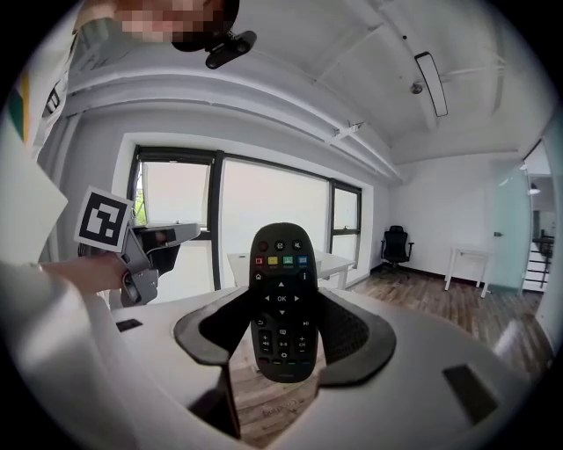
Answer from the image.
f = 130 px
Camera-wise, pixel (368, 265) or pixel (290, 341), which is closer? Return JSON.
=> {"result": "pixel (290, 341)"}
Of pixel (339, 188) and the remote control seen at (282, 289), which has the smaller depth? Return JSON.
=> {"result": "remote control seen at (282, 289)"}
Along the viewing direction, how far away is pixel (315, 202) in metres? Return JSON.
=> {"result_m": 1.97}
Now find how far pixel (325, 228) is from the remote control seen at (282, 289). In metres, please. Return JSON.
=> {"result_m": 2.12}
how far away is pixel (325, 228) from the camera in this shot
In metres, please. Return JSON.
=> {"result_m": 2.10}
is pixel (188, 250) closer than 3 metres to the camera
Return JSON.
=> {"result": true}
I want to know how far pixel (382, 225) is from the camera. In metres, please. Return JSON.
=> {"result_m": 2.50}
